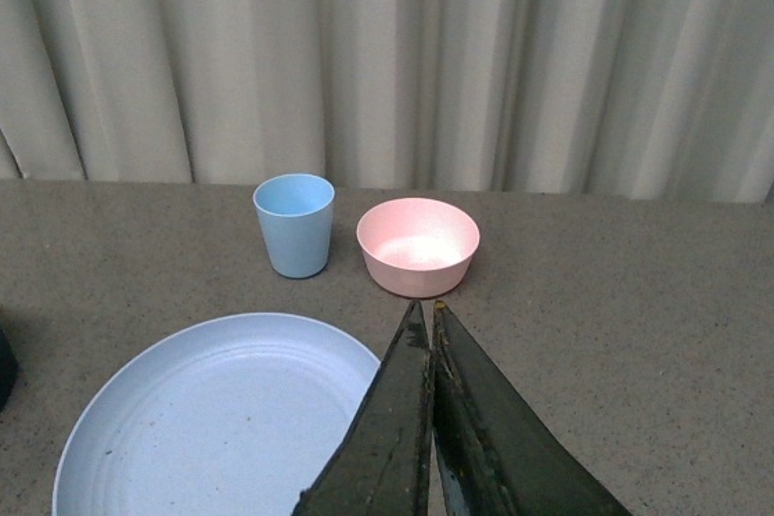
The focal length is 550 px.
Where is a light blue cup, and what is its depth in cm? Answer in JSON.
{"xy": [291, 198], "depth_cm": 57.3}
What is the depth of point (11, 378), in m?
0.434
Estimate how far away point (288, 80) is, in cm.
64.1
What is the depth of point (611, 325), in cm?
48.8
